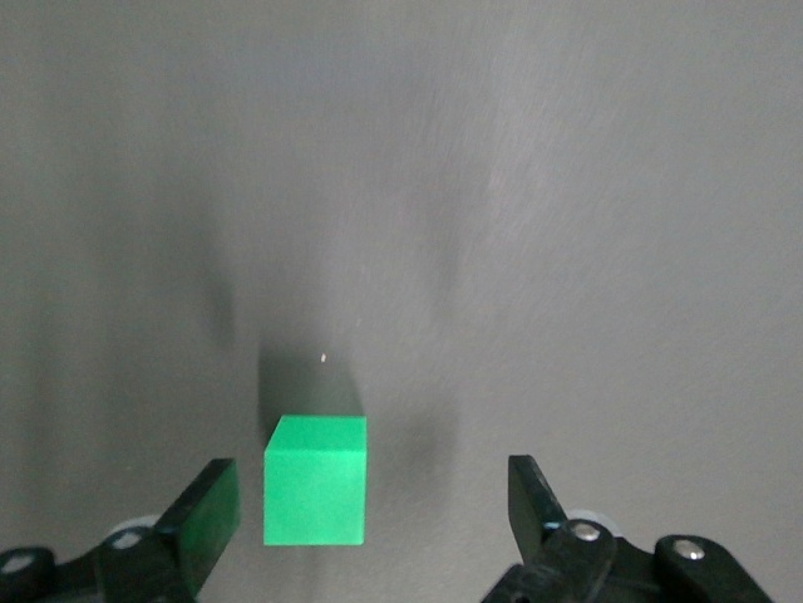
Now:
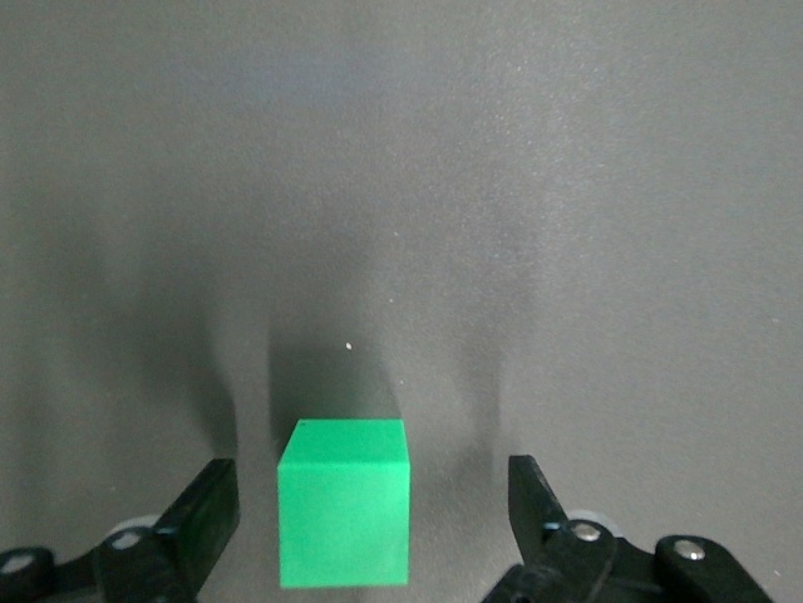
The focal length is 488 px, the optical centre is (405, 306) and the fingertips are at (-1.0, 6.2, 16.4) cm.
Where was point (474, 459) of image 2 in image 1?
[425, 450]
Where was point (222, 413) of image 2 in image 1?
[218, 411]
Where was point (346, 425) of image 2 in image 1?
[320, 420]
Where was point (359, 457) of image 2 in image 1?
[330, 446]
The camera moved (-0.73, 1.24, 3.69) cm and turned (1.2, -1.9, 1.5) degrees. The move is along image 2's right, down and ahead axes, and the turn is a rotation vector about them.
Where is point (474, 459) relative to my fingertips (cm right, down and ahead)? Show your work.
Same point in image 1: (425, 450)
Lens distortion: small
Without the rotation = (425, 450) rotated by (-1.2, 1.9, -1.5) degrees = (445, 461)
Disparity in x = 445 - 474 = -29 px
Pixels from centre = 445 - 405 = 40 px
Depth = (focal length · move right - pixels from centre · move ahead) / disparity = (488 · (-0.73) - 40 · 3.69) / (-29) = (-356.24 - 147.6) / (-29) = -503.84 / (-29) = 17.4 cm
Right of the camera = (x - centre x) · depth / focal length = (474 - 405) · 17.4 / 488 = 2.5 cm
Down from the camera = (y - centre y) · depth / focal length = (459 - 306) · 17.4 / 488 = 5.5 cm
From the fingertips = (right, down, depth) - fingertips = (2.5, 5.5, 17.4) - (-1.0, 6.2, 16.4) = (3.5, -0.7, 1.0) cm
Between the fingers? maybe
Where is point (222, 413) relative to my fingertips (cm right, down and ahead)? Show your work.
Same point in image 1: (218, 411)
Lens distortion: small
Without the rotation = (218, 411) rotated by (-1.2, 1.9, -1.5) degrees = (238, 425)
Disparity in x = 238 - 222 = 16 px
Pixels from centre = 238 - 405 = -167 px
Depth = (focal length · move right - pixels from centre · move ahead) / disparity = (488 · (-0.73) - (-167) · 3.69) / 16 = (-356.24 - (-616.23)) / 16 = 259.99 / 16 = 16.2 cm
Right of the camera = (x - centre x) · depth / focal length = (222 - 405) · 16.2 / 488 = -6.1 cm
Down from the camera = (y - centre y) · depth / focal length = (413 - 306) · 16.2 / 488 = 3.6 cm
From the fingertips = (right, down, depth) - fingertips = (-6.1, 3.6, 16.2) - (-1.0, 6.2, 16.4) = (-5.1, -2.6, -0.2) cm
Between the fingers? no
